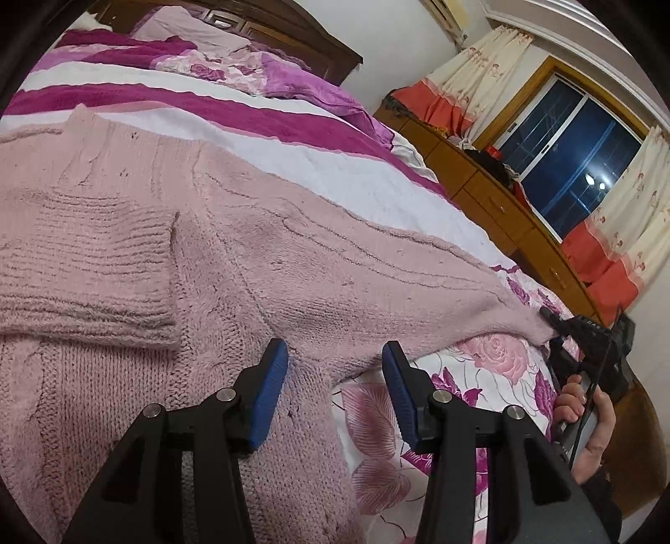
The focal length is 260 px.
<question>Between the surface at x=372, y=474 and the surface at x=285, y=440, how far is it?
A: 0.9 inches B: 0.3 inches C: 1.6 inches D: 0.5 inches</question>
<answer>C</answer>
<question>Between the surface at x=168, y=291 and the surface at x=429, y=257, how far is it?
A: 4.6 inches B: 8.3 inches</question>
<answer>B</answer>
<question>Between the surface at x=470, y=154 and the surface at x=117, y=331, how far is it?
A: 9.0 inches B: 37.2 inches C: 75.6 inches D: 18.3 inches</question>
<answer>C</answer>
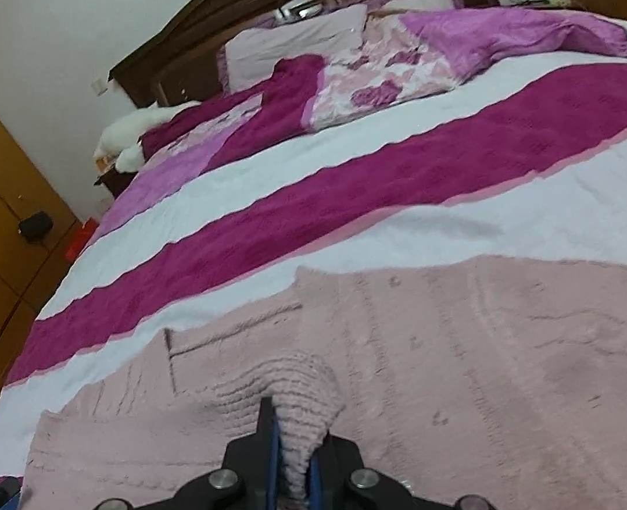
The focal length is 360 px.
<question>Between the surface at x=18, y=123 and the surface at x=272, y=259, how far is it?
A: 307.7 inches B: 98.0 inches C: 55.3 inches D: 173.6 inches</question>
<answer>B</answer>
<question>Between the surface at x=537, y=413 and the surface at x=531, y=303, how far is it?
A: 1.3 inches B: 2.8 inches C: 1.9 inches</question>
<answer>B</answer>
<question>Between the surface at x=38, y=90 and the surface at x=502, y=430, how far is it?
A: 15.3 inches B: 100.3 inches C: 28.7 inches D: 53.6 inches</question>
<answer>B</answer>
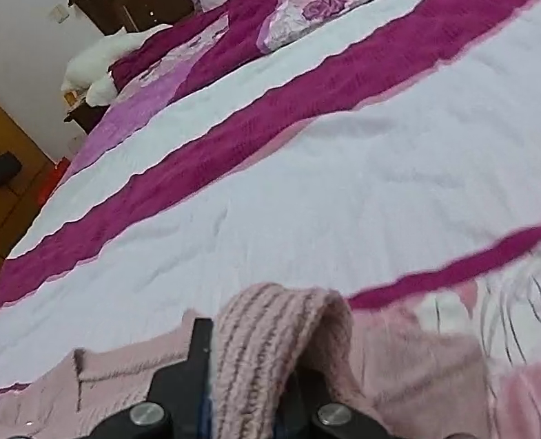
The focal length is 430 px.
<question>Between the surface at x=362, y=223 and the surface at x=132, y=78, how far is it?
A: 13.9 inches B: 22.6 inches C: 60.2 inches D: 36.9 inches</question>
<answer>C</answer>
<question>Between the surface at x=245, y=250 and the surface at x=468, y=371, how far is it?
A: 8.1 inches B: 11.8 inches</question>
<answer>A</answer>
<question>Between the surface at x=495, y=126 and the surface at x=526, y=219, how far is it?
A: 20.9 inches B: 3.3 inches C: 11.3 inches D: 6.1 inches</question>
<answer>B</answer>
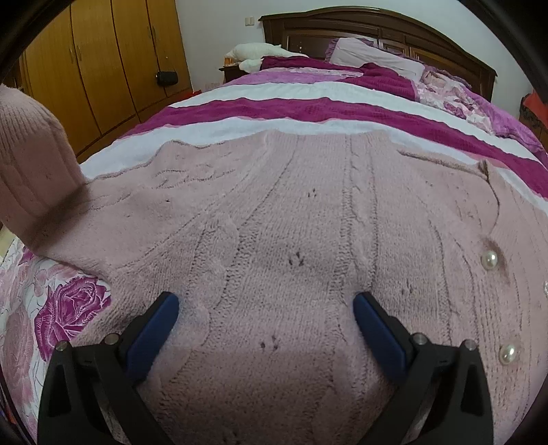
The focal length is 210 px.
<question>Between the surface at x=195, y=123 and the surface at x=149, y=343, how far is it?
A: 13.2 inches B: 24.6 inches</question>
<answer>A</answer>
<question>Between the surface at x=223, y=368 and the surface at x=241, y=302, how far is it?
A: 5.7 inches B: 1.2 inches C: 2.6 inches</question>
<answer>B</answer>
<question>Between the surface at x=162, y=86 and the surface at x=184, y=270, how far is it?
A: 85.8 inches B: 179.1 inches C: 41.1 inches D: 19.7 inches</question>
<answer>A</answer>
